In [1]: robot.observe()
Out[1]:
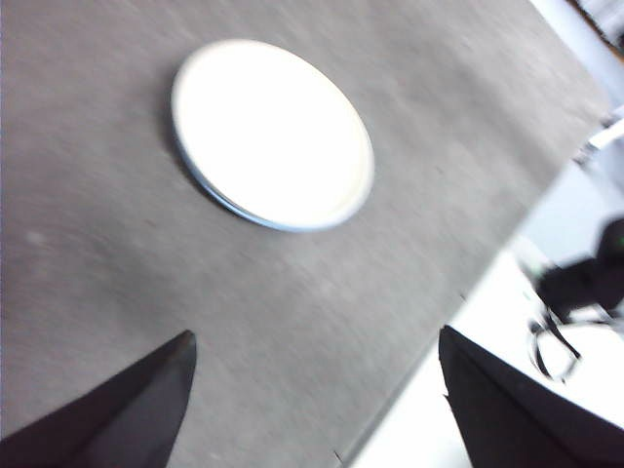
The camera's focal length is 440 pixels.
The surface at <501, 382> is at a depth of 9 cm.
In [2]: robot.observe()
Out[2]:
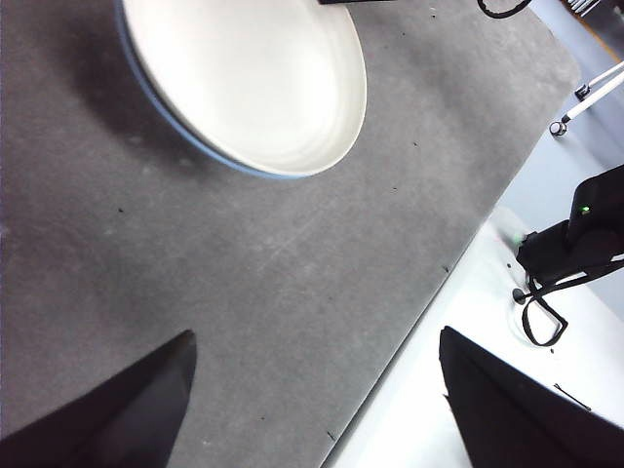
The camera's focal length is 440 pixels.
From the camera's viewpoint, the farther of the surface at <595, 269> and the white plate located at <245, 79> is the surface at <595, 269>.
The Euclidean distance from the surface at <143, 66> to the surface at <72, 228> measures 14 cm.
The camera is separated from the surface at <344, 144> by 38 cm.
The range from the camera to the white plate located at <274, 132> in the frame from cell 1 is 46 cm.
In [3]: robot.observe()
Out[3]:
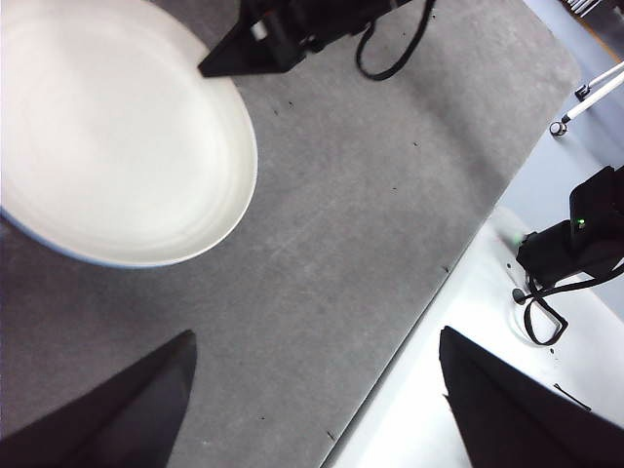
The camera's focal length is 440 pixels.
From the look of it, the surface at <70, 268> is 32 cm from the camera.
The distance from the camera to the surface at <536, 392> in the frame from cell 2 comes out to 8 cm.
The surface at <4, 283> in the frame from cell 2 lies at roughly 30 cm from the camera.
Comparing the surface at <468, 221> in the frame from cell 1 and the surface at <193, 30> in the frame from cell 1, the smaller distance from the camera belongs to the surface at <193, 30> in the frame from cell 1.
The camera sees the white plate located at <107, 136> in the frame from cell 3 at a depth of 31 cm.
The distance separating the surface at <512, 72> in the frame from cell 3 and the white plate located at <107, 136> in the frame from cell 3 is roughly 65 cm.
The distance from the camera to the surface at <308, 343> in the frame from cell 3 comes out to 38 cm.
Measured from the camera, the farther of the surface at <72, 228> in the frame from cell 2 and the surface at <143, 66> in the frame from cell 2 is the surface at <72, 228> in the frame from cell 2.
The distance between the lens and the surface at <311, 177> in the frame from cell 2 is 45 cm.
